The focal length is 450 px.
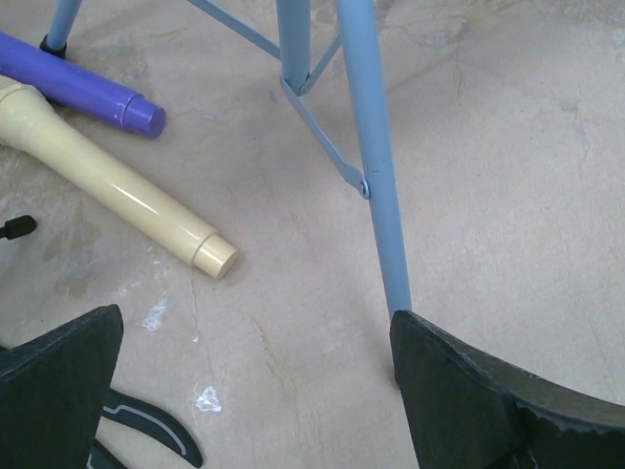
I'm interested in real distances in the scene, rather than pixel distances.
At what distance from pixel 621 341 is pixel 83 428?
0.335 m

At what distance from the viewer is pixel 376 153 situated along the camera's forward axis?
194 millimetres

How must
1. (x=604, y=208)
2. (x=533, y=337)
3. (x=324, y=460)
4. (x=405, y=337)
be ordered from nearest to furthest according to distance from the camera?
(x=405, y=337) → (x=324, y=460) → (x=533, y=337) → (x=604, y=208)

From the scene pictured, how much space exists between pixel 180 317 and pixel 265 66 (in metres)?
0.212

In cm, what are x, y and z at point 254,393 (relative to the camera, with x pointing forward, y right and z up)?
(30.1, -4.0, -10.7)

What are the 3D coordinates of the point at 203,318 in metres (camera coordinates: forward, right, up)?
(0.314, -0.077, -0.059)

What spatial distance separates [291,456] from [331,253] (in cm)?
13.9

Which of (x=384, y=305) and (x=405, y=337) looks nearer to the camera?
(x=405, y=337)

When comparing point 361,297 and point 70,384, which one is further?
point 361,297

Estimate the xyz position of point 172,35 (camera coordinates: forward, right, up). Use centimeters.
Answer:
(38.0, -12.0, 17.0)

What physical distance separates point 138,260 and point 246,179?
101 mm

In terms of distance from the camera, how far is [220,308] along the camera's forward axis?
316 mm

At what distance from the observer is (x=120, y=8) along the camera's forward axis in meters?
0.387

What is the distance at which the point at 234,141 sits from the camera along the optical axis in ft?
1.156

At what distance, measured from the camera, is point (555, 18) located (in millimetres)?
386

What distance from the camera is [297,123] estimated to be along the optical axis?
35.7cm

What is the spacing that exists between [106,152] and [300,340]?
19.5 cm

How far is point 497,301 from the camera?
32.1cm

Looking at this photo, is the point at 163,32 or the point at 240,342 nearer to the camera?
the point at 240,342

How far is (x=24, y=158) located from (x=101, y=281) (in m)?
0.125

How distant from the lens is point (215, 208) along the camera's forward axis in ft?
1.104

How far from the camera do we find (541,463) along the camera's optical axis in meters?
0.068

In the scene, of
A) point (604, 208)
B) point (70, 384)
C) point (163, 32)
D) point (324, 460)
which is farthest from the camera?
point (163, 32)
